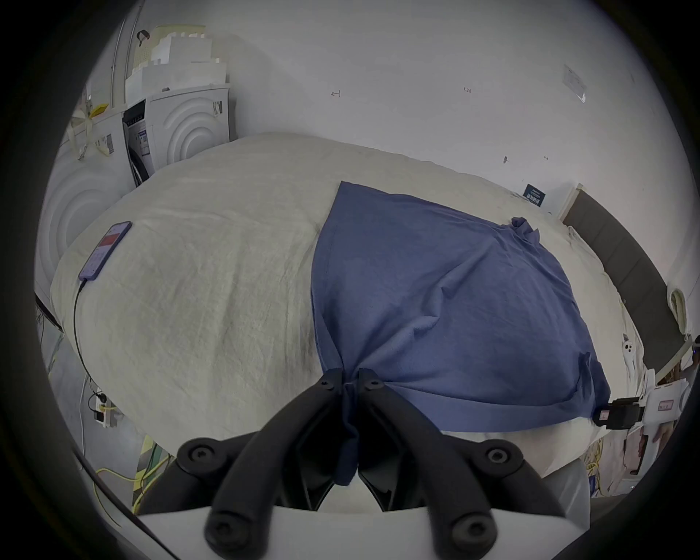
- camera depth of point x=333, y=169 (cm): 51.6
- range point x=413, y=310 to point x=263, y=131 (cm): 131.1
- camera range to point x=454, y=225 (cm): 39.1
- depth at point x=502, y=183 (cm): 91.0
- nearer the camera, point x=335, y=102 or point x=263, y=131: point x=335, y=102
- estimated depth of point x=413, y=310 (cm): 22.8
